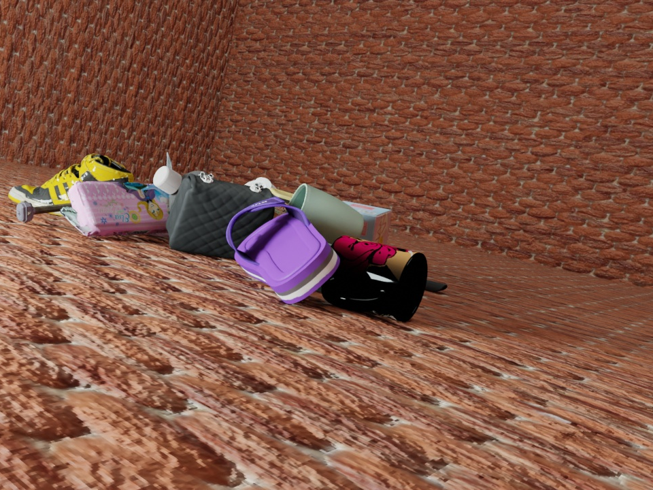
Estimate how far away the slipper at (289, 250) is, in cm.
78.6
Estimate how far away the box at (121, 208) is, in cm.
101.2
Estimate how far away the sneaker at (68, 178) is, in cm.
114.8
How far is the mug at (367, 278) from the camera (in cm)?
72.8
